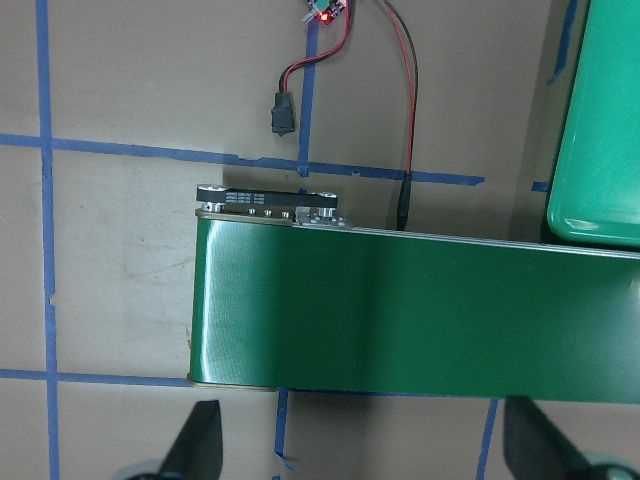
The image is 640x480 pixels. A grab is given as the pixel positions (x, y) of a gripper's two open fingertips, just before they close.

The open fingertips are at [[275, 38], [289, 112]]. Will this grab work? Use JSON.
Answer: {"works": false, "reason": "finger_hits_object"}

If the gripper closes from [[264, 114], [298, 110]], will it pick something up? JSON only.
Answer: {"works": true}

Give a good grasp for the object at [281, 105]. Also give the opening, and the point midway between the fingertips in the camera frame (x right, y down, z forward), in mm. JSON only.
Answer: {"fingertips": [[260, 115], [303, 111]], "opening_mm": 41, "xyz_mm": [-38, -121, 437]}

